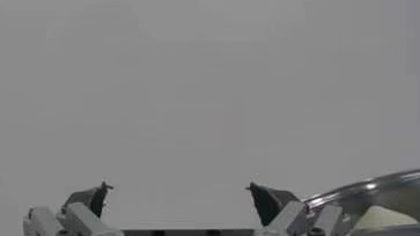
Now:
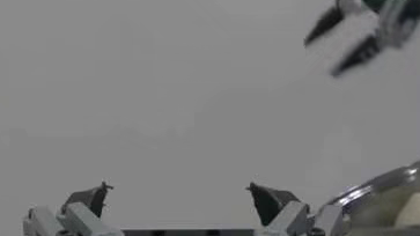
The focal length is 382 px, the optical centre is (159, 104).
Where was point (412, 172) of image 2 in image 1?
[371, 187]
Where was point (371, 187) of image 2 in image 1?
[332, 196]
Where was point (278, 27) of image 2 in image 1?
[267, 34]
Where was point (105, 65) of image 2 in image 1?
[96, 51]
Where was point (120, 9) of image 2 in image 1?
out of view
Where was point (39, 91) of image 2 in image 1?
[28, 69]
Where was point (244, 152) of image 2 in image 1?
[220, 151]
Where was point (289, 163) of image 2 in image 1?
[262, 167]
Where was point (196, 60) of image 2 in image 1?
[184, 57]
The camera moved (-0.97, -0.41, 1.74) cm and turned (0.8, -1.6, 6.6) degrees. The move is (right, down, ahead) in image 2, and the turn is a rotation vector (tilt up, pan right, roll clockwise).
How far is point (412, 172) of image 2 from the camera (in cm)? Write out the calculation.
Same point in image 1: (371, 187)
Lens distortion: small
Without the rotation = (371, 187) rotated by (-0.8, 1.6, -6.6) degrees = (394, 168)
Parallax in x = 394 - 412 = -18 px
Pixels from centre = 394 - 159 = 235 px
Depth = (focal length * move right - pixels from centre * move ahead) / parallax = (382 * (-0.97) - 235 * 1.74) / (-18) = (-370.54 - 408.9) / (-18) = -779.44 / (-18) = 43.3 cm
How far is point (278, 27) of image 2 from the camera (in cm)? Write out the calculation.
Same point in image 1: (267, 34)
Lens distortion: small
Without the rotation = (267, 34) rotated by (-0.8, 1.6, -6.6) degrees = (270, 26)
Parallax in x = 270 - 278 = -8 px, too small to triangulate
Estimated depth ~ 69.9 cm
